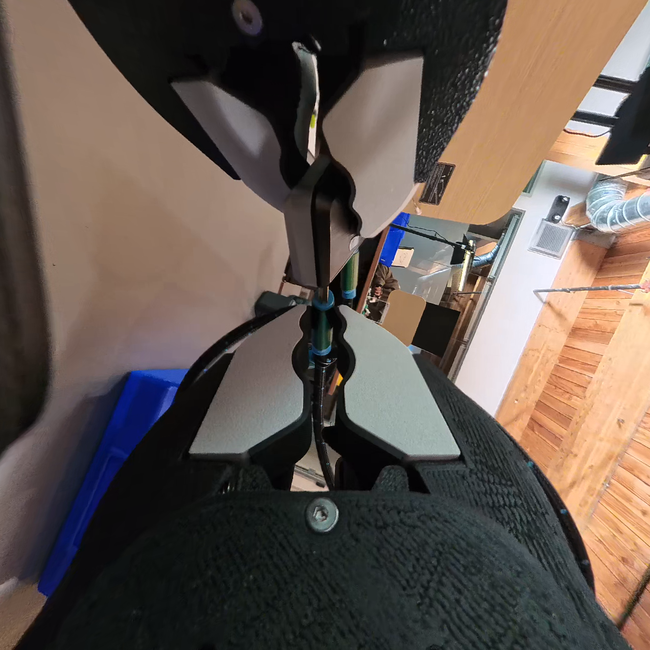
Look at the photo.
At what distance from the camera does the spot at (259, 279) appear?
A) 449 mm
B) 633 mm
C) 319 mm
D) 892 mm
A
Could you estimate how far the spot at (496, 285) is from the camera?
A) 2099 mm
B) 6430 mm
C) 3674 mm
C
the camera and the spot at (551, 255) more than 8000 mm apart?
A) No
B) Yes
A
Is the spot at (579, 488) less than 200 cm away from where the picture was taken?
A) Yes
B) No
B
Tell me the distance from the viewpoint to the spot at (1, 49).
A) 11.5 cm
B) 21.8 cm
A
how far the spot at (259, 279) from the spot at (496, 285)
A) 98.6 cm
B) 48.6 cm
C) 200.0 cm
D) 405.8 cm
D
